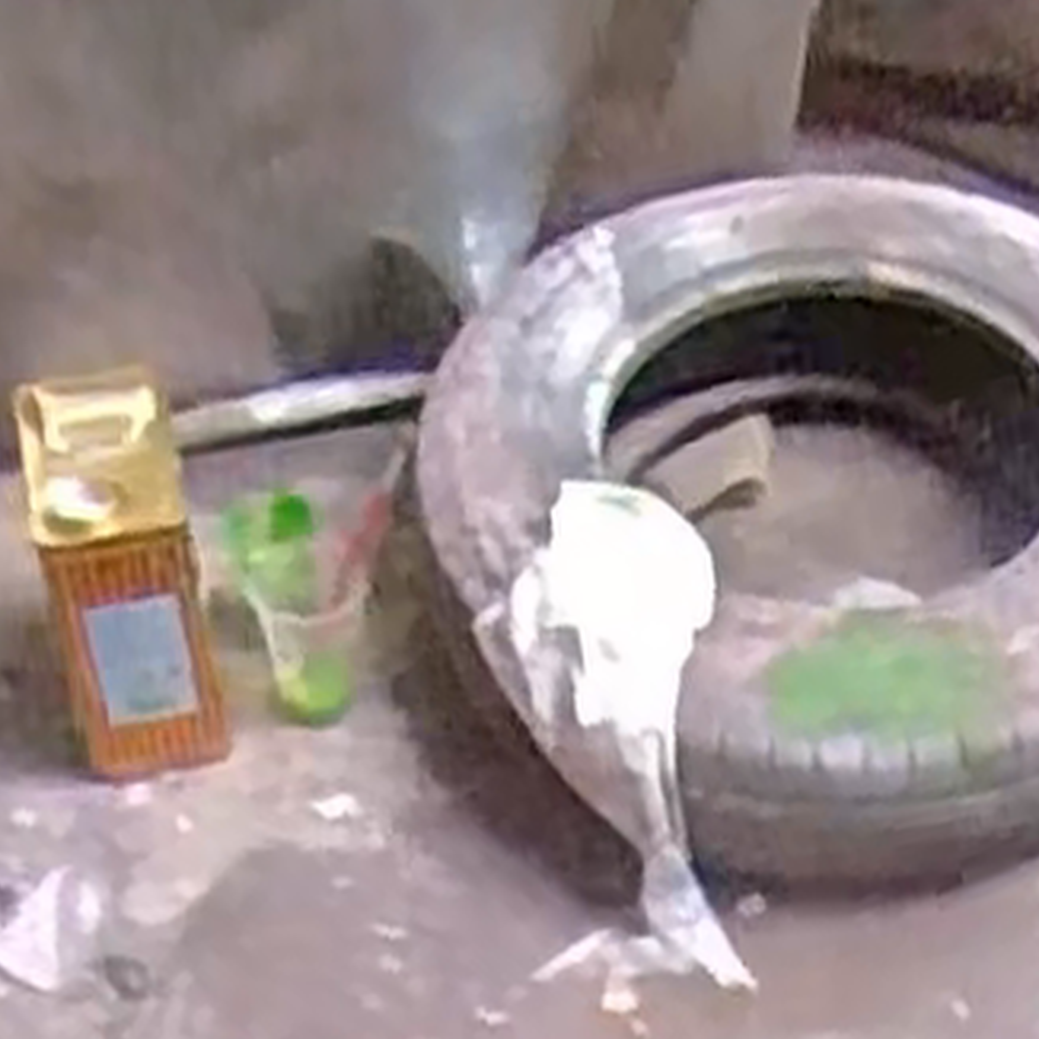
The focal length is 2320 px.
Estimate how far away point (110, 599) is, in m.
1.586
